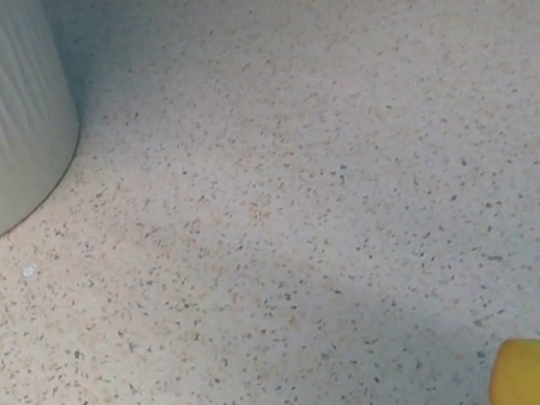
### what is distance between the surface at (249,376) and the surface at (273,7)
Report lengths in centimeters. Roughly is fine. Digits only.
35

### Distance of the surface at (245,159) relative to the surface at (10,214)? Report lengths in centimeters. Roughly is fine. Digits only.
16

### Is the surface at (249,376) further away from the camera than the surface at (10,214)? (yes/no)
No.

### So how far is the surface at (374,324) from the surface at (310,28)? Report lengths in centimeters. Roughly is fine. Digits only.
28

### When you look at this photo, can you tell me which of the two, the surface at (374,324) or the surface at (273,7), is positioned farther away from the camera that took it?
surface at (273,7)

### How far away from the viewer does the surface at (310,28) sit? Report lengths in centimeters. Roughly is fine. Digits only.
49

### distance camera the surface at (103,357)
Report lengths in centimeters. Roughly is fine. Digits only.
30

